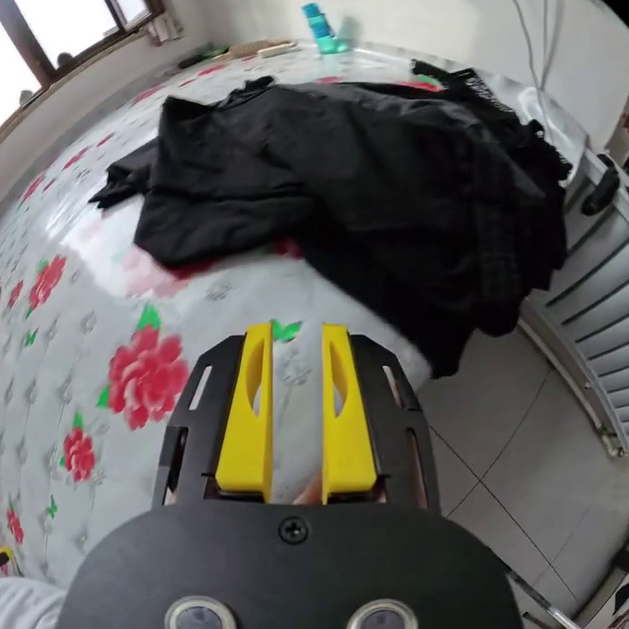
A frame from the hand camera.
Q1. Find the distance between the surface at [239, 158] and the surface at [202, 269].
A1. They're about 7.5 in apart.

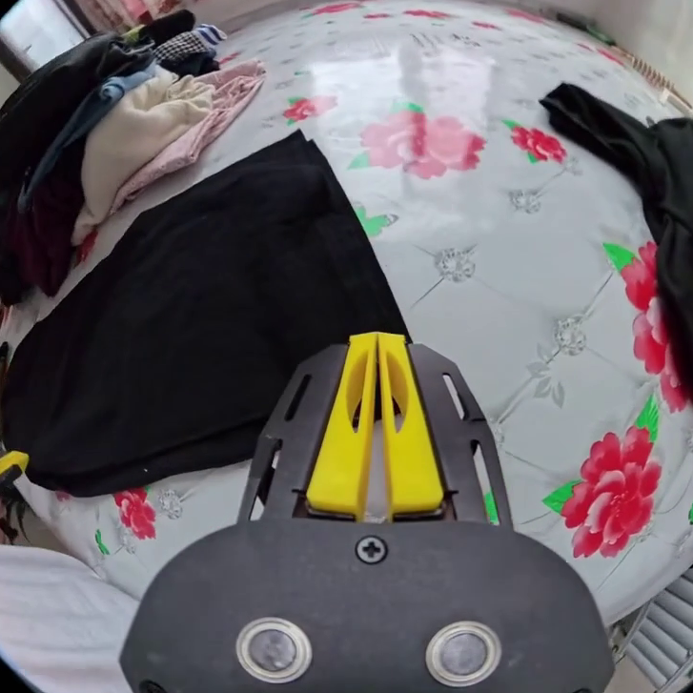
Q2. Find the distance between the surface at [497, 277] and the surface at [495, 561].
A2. They're about 9.1 in apart.

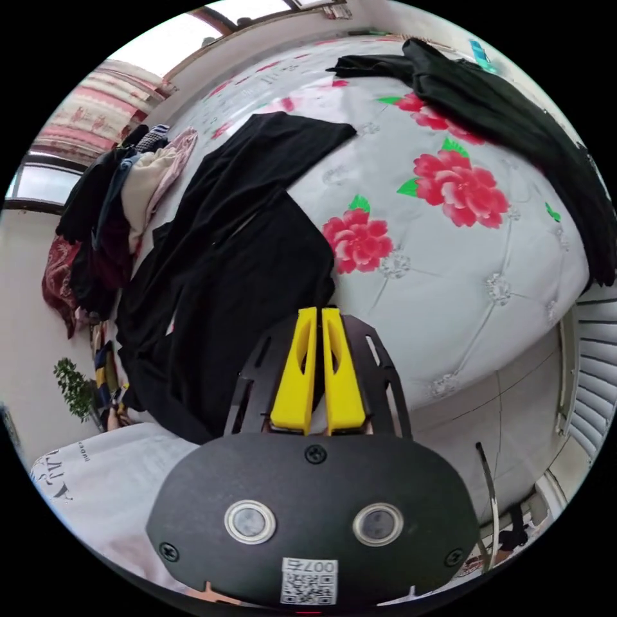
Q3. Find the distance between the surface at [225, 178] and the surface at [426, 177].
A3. They're about 12.9 in apart.

